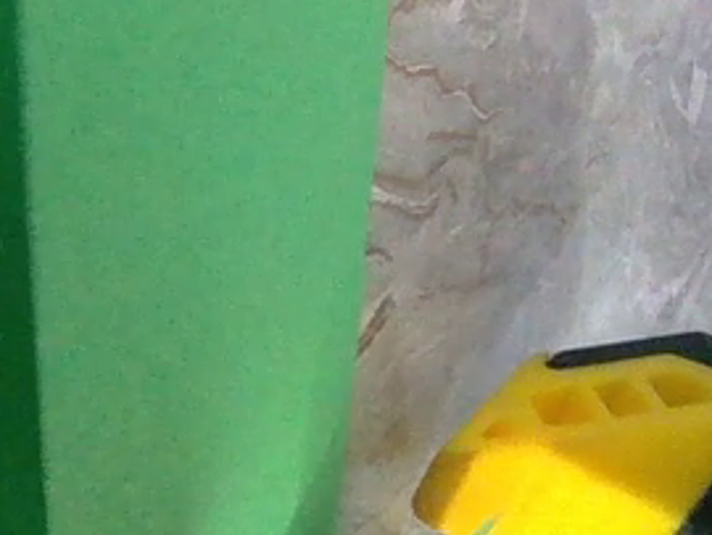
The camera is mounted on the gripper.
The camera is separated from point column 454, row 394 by 22.6 centimeters.
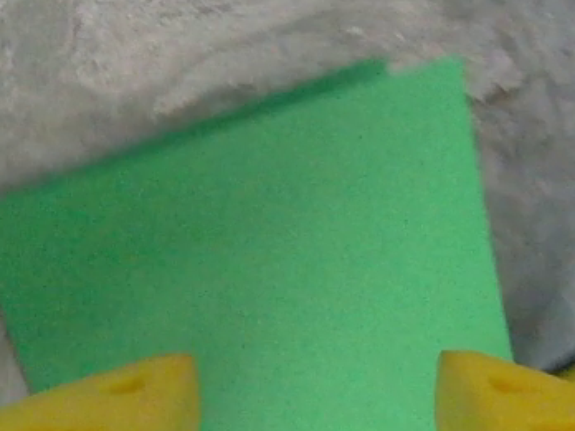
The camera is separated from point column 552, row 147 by 20.6 centimeters.
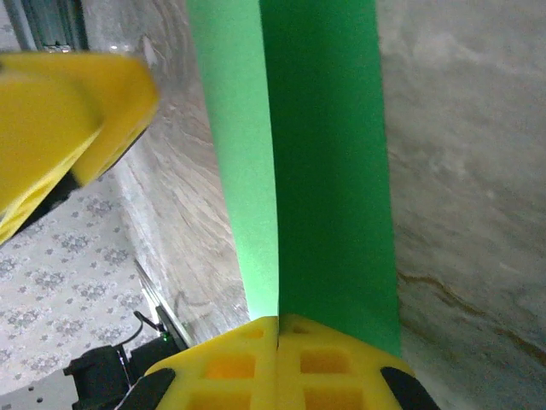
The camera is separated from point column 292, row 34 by 8.6 centimeters.
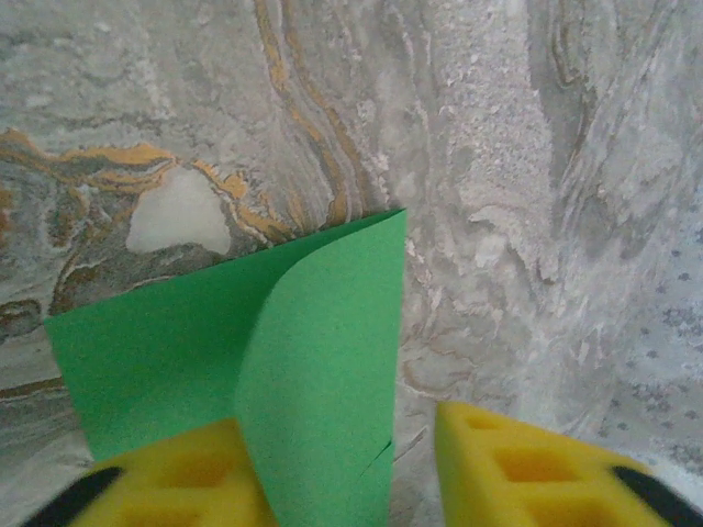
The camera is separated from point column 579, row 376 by 37.9 centimeters.
